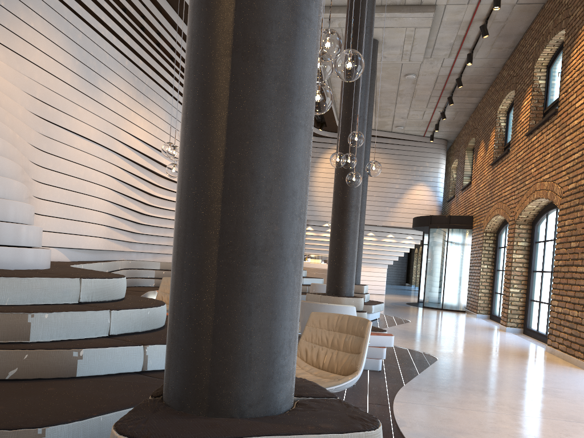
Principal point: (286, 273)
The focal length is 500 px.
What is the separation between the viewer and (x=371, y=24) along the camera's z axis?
6.53 metres

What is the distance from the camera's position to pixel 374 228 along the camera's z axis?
19.6 meters

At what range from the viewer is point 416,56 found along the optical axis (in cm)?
1155

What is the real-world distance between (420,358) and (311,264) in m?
13.5

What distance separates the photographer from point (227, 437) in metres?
1.15

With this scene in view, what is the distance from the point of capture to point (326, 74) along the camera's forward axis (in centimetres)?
268

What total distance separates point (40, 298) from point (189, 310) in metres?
2.22

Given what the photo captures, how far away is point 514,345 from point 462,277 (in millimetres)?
6491

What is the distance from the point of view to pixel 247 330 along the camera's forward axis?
4.20ft

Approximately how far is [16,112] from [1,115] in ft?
1.65

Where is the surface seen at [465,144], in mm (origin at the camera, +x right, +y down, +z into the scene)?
(5917, -4266, 16575)

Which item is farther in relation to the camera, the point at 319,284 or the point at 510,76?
the point at 510,76

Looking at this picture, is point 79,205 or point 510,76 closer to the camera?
point 79,205

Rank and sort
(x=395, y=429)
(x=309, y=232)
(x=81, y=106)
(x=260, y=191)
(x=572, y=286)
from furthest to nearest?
(x=309, y=232) > (x=572, y=286) > (x=81, y=106) > (x=395, y=429) > (x=260, y=191)

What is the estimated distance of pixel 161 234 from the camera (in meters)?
10.3

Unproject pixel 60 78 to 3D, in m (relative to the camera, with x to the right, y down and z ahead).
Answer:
(-2.66, -2.30, 5.93)

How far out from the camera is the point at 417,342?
778 centimetres

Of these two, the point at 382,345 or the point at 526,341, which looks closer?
the point at 382,345

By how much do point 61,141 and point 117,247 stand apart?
264 cm

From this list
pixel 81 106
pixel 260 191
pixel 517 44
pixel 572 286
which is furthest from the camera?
pixel 517 44

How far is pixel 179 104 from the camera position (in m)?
9.44

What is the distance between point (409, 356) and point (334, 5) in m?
7.14

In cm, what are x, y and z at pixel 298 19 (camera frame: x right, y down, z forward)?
(3, -66, 130)
